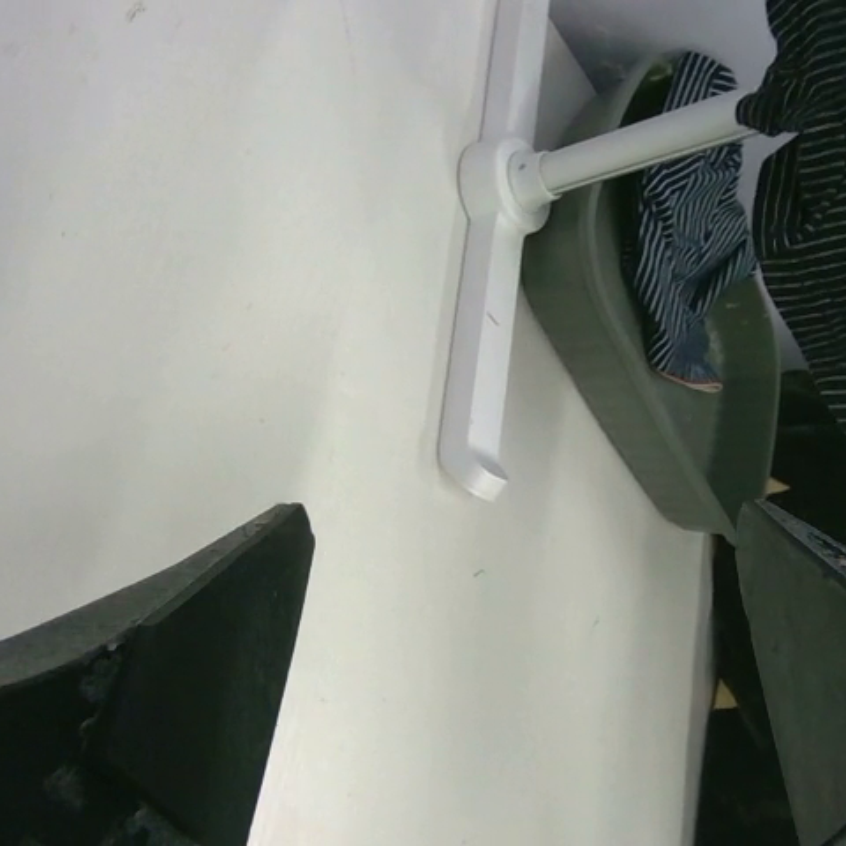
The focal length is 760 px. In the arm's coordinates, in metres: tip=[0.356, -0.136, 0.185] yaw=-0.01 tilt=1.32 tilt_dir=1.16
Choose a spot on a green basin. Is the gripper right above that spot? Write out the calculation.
Green basin: pixel (656, 439)
Spot straight below the gripper: (73, 552)
Offset right in the picture ≈ 0.353 m
Offset up in the picture ≈ 0.092 m
Picture right, in the arm's axes = (cos(yaw), sin(yaw)) = (cos(-0.01), sin(-0.01)) = (1.000, -0.010)
Picture up, in the arm's axes = (-sin(yaw), cos(yaw)) = (0.010, 1.000)
Move = offset right · picture right + offset up · picture up = 0.353 · (1.000, -0.010) + 0.092 · (0.010, 1.000) = (0.354, 0.088) m
Goal = tip + move = (0.356, -0.136) + (0.354, 0.088) = (0.710, -0.048) m
Length of the move = √(0.354² + 0.088²) = 0.365 m
Lined up (within 0.02 m)? 0.365 ≥ 0.02, so no
